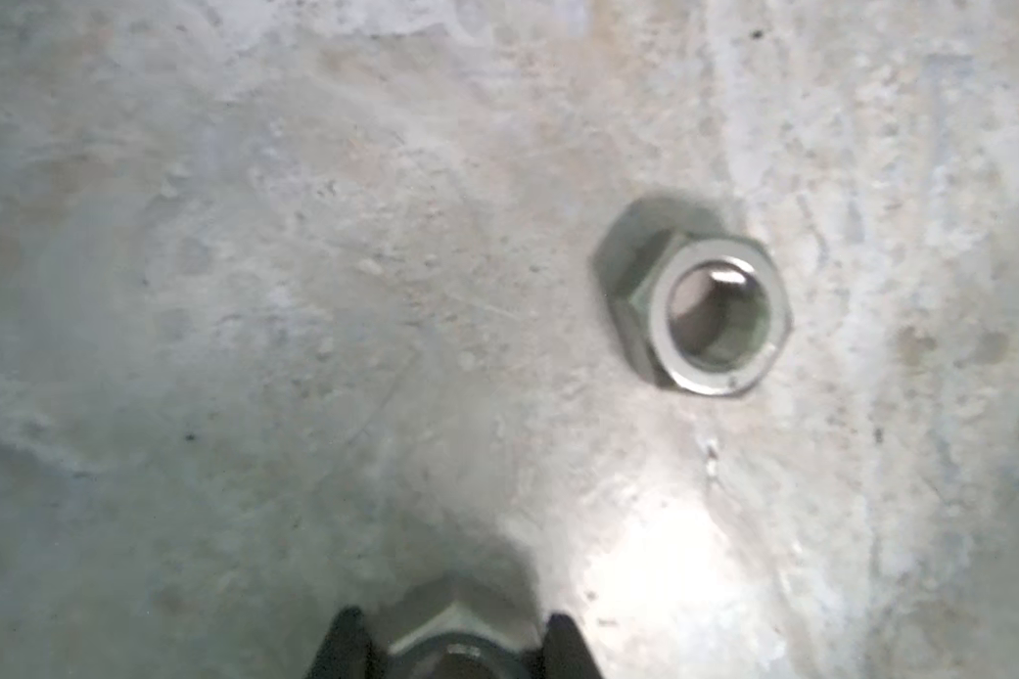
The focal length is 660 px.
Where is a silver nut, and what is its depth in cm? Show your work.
Location: (696, 303)
Edges: (610, 305), (791, 321)
Span in pixels = sqrt((791 - 610)^2 + (321 - 305)^2) = 182 px
Actual span ≈ 2.5 cm
Depth = focal length * actual span / span in pixels = 660 * 2.5 / 182 = 9.1 cm
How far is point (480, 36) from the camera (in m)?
0.10
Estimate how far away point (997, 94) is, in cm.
10.6
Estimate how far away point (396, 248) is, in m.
0.10
